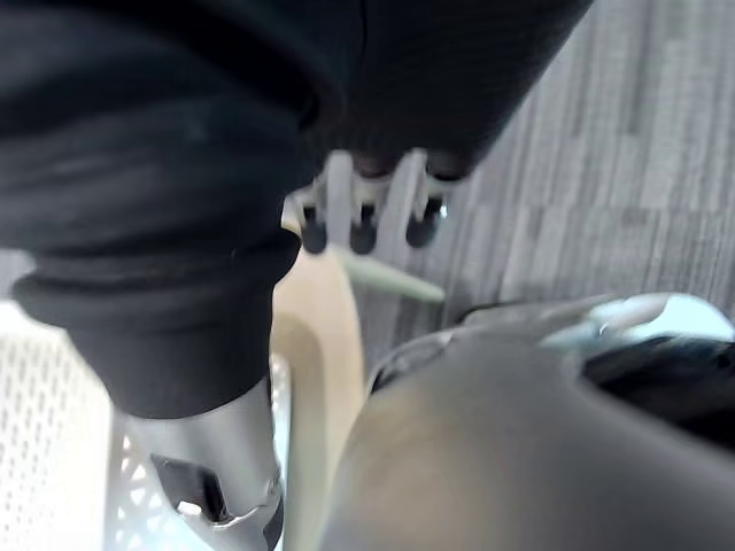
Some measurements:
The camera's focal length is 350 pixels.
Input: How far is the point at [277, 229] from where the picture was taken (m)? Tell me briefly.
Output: The scene depth at the point at [277, 229] is 0.061 meters.
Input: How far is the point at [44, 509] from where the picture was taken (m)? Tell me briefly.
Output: The scene depth at the point at [44, 509] is 0.308 meters.
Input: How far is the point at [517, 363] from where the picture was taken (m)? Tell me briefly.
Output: The scene depth at the point at [517, 363] is 0.139 meters.
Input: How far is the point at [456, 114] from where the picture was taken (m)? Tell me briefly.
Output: The scene depth at the point at [456, 114] is 0.071 meters.
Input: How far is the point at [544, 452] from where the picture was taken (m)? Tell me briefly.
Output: The scene depth at the point at [544, 452] is 0.102 meters.
